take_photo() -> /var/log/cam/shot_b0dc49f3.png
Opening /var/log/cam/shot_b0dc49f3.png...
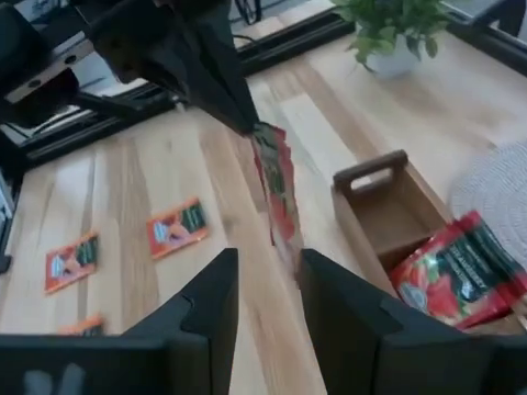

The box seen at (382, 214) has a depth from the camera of 369 mm.
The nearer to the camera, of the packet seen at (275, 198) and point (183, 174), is the packet seen at (275, 198).
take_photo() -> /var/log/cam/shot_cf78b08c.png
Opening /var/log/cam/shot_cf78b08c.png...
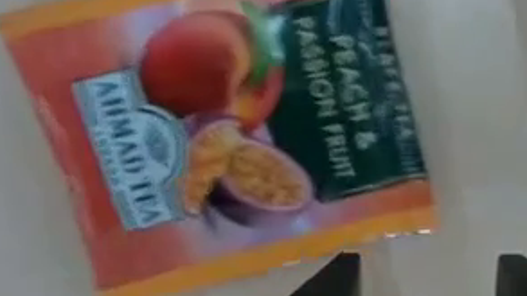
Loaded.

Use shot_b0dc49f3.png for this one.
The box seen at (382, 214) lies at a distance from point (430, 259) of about 93 mm.
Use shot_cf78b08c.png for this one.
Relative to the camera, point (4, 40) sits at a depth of 131 mm.
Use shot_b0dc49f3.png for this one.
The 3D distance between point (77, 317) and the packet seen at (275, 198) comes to 336 mm.
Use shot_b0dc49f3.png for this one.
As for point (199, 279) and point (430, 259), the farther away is point (430, 259).
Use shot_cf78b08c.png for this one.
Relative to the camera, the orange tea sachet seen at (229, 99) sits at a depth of 125 mm.
